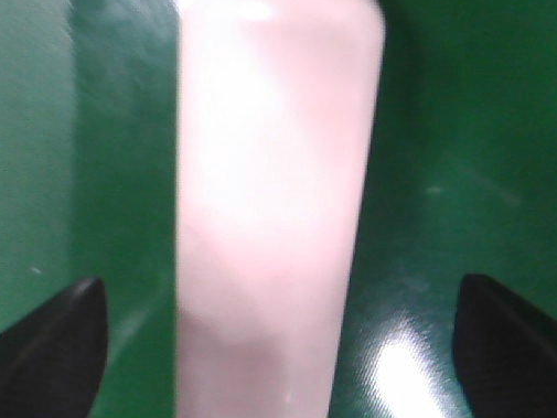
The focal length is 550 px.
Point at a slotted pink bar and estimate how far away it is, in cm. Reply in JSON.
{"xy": [282, 43], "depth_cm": 9.9}
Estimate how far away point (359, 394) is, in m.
0.20
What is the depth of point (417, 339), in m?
0.19
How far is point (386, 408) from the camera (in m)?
0.20
